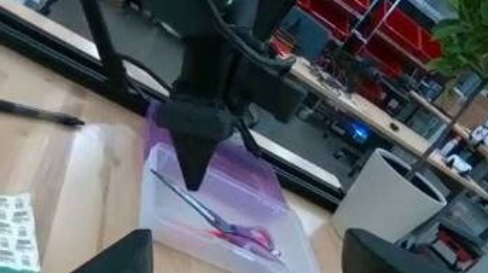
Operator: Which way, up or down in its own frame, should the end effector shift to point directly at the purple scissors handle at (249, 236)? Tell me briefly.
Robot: It's down.
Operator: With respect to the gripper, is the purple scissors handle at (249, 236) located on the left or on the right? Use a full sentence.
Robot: To bring the tool in line with the purple scissors handle at (249, 236), nudge it right.
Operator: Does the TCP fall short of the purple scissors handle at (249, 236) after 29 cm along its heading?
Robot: yes
